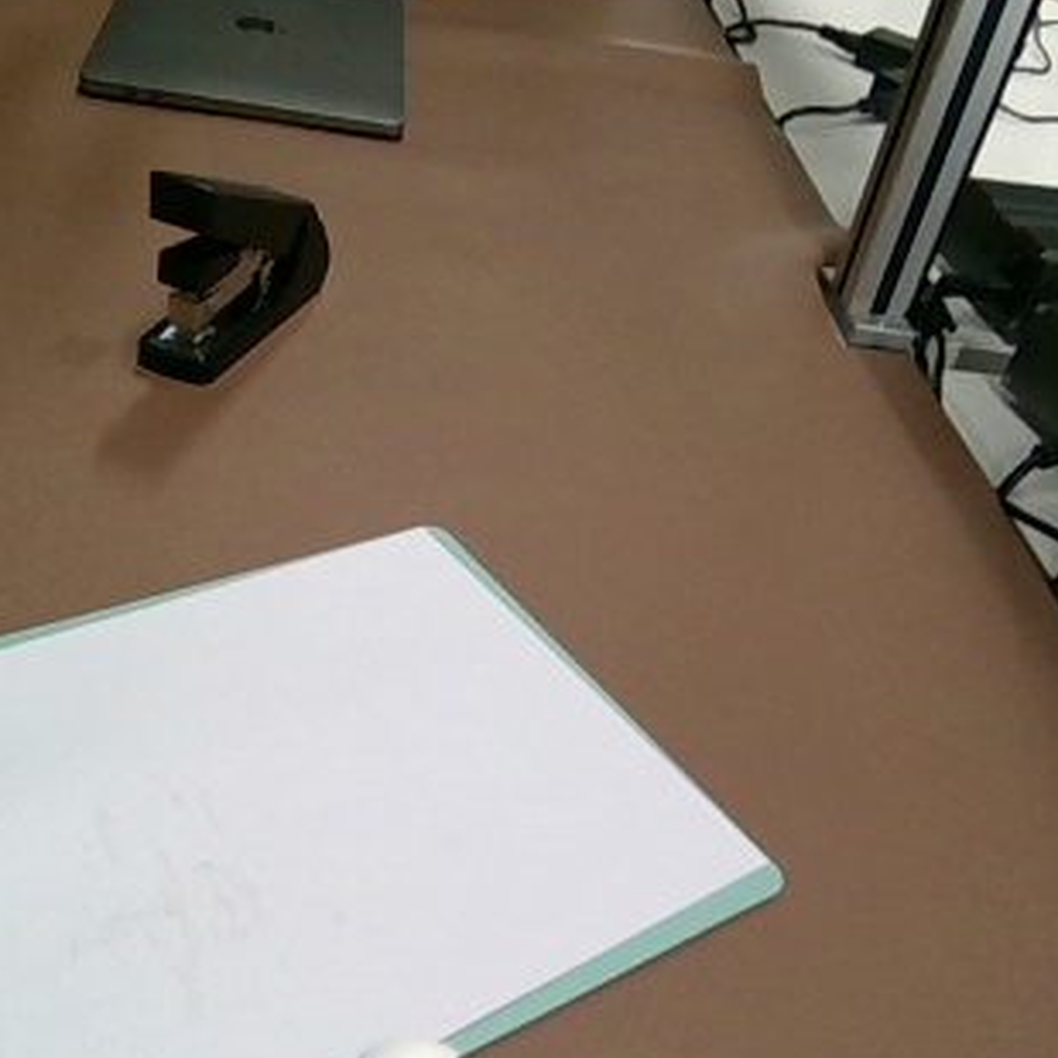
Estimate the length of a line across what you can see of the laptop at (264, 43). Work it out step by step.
Real span ≈ 20.9 cm
Endpoints: (104, 21), (403, 63)
Apparent span = √((403 - 104)² + (63 - 21)²) = 302 px
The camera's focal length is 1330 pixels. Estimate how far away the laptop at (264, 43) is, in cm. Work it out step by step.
Depth = focal length × real span / apparent span = 1330 × 20.9 / 302 = 92.0 cm
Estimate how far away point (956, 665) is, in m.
0.560
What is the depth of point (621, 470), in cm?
62.3
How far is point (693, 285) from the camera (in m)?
0.791
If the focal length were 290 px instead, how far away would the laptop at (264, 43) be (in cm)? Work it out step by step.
Depth = focal length × real span / apparent span = 290 × 20.9 / 302 = 20.1 cm
